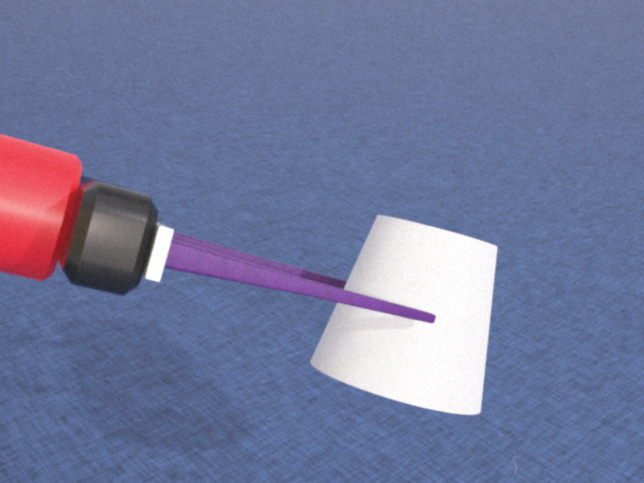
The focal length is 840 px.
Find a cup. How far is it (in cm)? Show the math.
Location: (410, 345)
Opposite edges: (392, 399), (438, 228)
Span in the image = sqrt((438 - 392)**2 + (399 - 228)**2) = 177 px
True span ~ 8.0 cm
Depth = focal length * true span / span in the image = 840 * 8.0 / 177 = 38.0 cm
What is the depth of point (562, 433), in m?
0.596
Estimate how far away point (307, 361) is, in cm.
66.5
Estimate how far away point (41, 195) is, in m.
0.331
